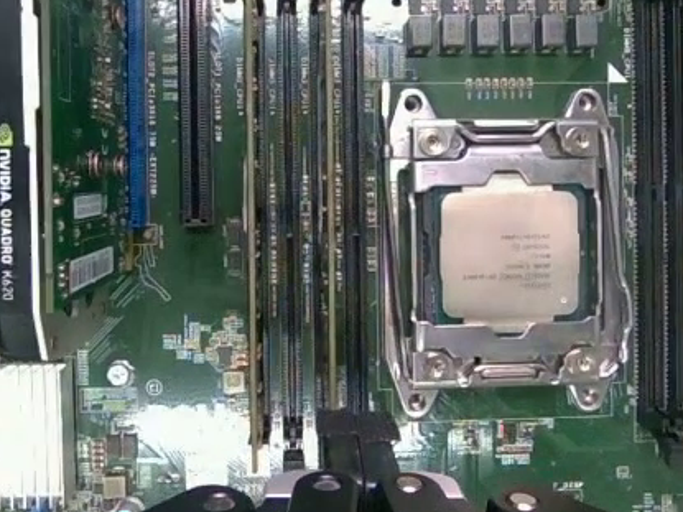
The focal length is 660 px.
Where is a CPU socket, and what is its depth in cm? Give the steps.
Pixel: (506, 256)
Edge pixels: (505, 121), (505, 386)
Size in pixels = 386 - 121 = 265 px
Physical size ≈ 8.3 cm
Distance = focal length × physical size / size in pixels = 660 × 8.3 / 265 = 20.7 cm
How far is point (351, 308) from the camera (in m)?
0.20
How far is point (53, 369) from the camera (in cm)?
19.6
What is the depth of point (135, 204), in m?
0.20
